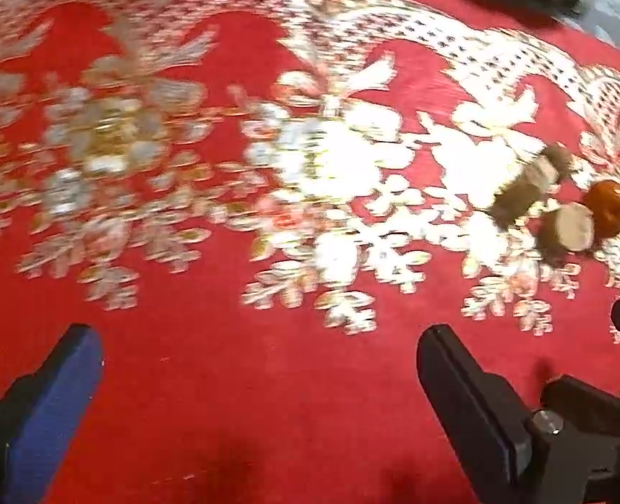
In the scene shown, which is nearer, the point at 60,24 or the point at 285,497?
the point at 285,497

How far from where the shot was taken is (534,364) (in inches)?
8.35

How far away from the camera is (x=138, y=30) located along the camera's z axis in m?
0.222

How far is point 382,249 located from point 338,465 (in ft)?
0.336

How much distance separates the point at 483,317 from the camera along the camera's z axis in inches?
8.40

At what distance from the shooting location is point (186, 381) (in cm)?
17.8

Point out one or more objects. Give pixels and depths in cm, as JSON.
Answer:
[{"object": "red cloth", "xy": [236, 444], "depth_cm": 17.5}]

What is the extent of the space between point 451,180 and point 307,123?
8.5cm

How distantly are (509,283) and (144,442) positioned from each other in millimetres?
194

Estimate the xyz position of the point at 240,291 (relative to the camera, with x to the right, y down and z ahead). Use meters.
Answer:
(-0.031, 0.017, 0.194)

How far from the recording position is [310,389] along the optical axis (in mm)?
188

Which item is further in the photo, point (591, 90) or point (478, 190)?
point (591, 90)

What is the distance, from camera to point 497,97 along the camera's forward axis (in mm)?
259

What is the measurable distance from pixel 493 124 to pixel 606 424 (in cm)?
19.1

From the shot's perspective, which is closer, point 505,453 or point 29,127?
point 505,453

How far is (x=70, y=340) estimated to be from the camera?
0.324ft

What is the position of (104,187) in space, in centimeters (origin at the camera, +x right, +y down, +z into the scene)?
(-9.8, -3.0, 19.4)

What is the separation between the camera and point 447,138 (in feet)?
0.786
